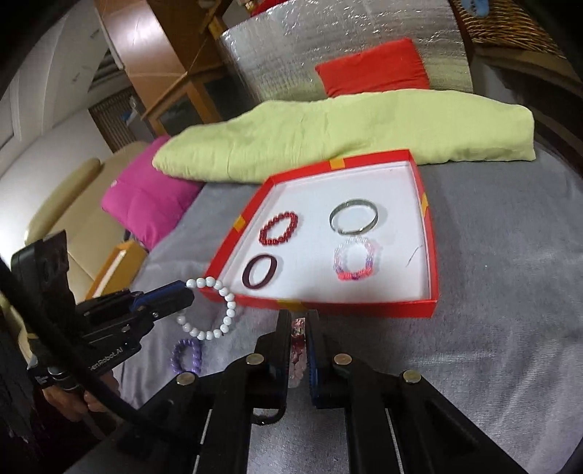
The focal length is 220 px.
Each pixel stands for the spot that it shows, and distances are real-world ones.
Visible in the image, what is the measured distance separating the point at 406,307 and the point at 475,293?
0.076 m

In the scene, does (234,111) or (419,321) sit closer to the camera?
(419,321)

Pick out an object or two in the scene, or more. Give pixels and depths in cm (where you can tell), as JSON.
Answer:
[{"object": "purple bracelet", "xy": [187, 356]}, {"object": "grey cloth", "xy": [510, 292]}, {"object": "pink-and-clear bracelet", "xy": [354, 263]}, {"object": "red tray", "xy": [430, 306], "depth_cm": 14.8}, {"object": "dark red ring", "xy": [259, 272]}, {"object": "white pearl bracelet", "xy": [215, 310]}]

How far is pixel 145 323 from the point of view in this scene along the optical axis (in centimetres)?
13.4

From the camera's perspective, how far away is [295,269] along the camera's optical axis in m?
0.255

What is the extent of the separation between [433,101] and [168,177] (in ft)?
2.199

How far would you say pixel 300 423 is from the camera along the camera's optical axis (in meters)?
0.145

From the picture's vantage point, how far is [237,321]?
0.244m

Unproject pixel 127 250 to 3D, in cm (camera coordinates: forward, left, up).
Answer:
(46.4, 43.7, 1.8)

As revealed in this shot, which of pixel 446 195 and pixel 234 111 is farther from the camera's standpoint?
pixel 234 111

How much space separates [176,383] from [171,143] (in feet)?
2.091

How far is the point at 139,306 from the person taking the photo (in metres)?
0.143

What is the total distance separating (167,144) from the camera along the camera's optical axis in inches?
19.90

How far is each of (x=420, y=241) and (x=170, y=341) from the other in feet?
1.110

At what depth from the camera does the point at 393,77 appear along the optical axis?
529 mm

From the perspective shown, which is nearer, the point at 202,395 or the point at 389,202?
the point at 202,395

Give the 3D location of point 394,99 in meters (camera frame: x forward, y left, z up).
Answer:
(0.340, -0.202, 0.321)

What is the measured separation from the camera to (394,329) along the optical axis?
0.170 meters
